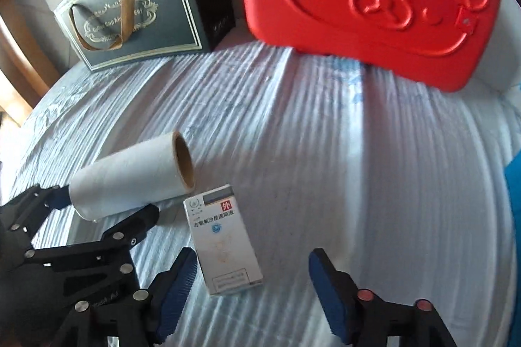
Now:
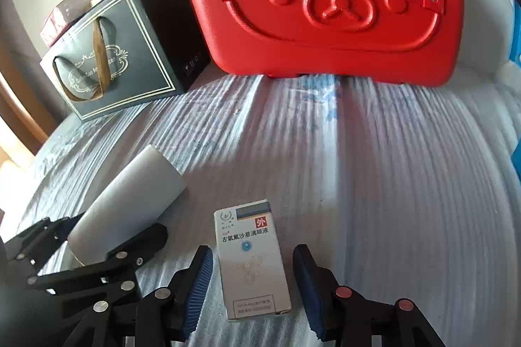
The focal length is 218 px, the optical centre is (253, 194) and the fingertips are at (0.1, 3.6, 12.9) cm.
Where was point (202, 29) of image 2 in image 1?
out of view
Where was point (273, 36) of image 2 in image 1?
[314, 16]
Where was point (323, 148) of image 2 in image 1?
[349, 127]
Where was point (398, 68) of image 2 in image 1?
[420, 69]
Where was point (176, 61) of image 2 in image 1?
[207, 20]
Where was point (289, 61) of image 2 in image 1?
[324, 42]
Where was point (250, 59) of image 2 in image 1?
[286, 32]
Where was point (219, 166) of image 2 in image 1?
[252, 128]
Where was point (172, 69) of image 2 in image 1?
[203, 27]
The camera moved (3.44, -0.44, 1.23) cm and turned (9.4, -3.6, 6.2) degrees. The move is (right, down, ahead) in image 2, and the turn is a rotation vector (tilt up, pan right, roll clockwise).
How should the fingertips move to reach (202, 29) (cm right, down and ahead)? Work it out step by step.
In image 1: out of view, so can't triangulate
Estimated depth ≈ 17.7 cm
Right of the camera ≈ -5.4 cm
Down from the camera ≈ -17.4 cm
From the fingertips = (right, down, depth) − fingertips = (-5.4, -17.4, 17.7) − (0.1, 3.6, 12.9) = (-5.5, -21.0, 4.8) cm
If I closed now, would that point be between the fingertips? no
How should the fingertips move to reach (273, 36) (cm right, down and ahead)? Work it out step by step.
In image 1: (314, 16)
Lens distortion: too large to triangulate
Estimated depth ≈ 16.7 cm
Right of the camera ≈ 1.9 cm
Down from the camera ≈ -15.1 cm
From the fingertips = (right, down, depth) − fingertips = (1.9, -15.1, 16.7) − (0.1, 3.6, 12.9) = (1.8, -18.7, 3.8) cm
If I closed now, would that point be between the fingertips? no
